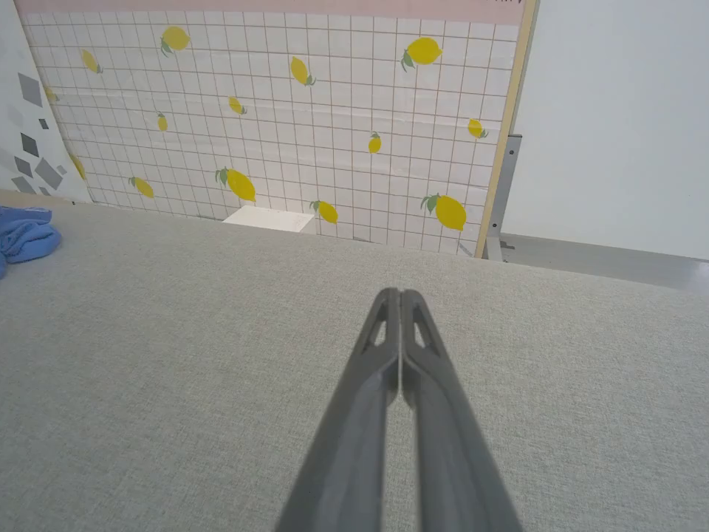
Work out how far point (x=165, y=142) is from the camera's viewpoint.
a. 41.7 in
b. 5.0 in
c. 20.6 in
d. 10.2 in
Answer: a
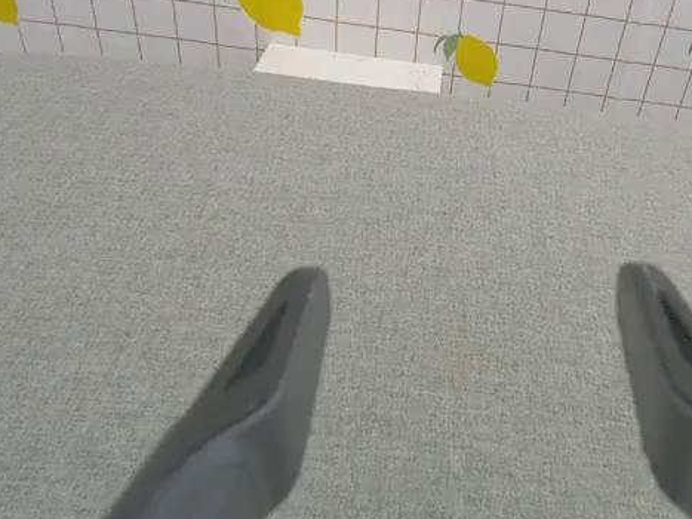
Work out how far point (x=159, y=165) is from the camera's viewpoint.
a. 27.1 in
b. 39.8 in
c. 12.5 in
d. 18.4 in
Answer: c
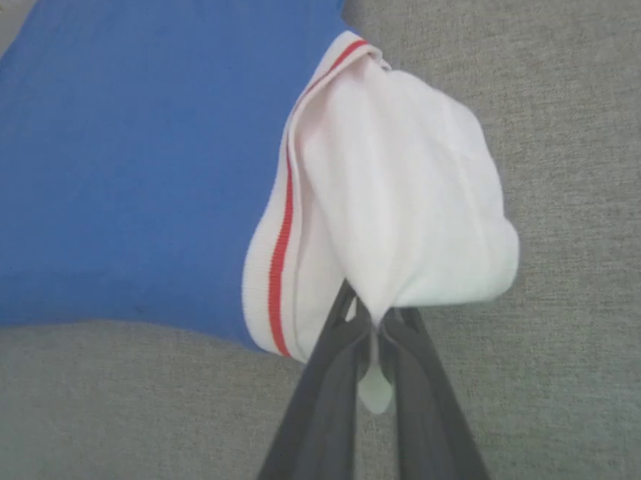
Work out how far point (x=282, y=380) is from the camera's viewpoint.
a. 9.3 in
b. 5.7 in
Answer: b
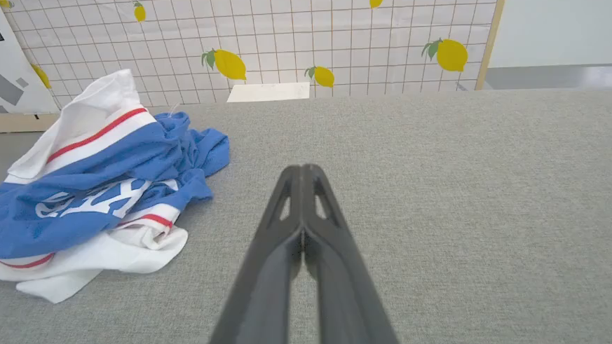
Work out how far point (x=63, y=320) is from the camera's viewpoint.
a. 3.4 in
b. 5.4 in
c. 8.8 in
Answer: c
